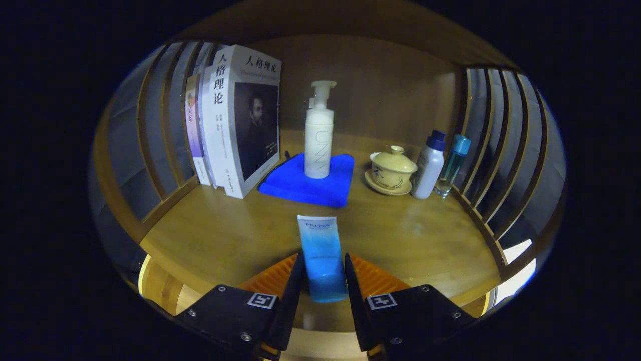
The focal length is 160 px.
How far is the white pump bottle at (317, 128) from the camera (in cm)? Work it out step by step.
True size ≈ 4.2 cm
Opposite edges: (304, 128), (333, 130)
Apparent size = √((333 - 304)² + (130 - 128)²) = 29 px
Depth = focal length · true size / apparent size = 160 · 4.2 / 29 = 23.2 cm
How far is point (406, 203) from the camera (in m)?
0.24
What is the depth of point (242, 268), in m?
0.13
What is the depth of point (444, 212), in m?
0.23
